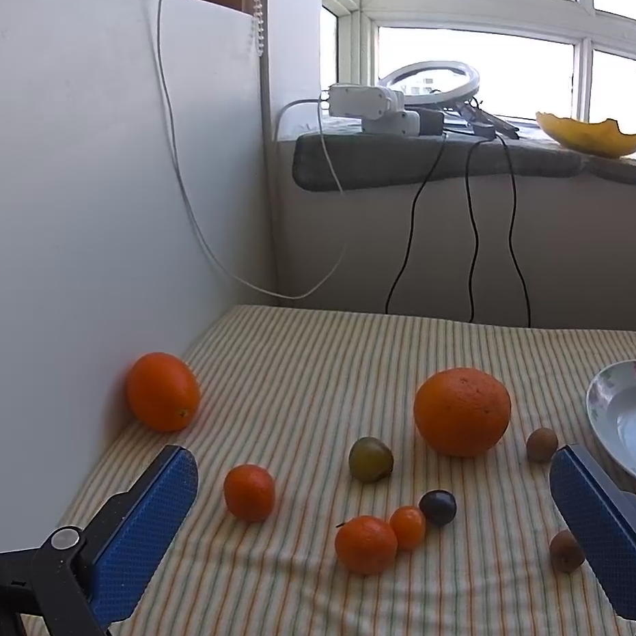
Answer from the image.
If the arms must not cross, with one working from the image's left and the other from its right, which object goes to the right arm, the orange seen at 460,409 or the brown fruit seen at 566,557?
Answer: the brown fruit
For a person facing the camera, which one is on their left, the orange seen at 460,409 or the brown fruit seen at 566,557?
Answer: the brown fruit
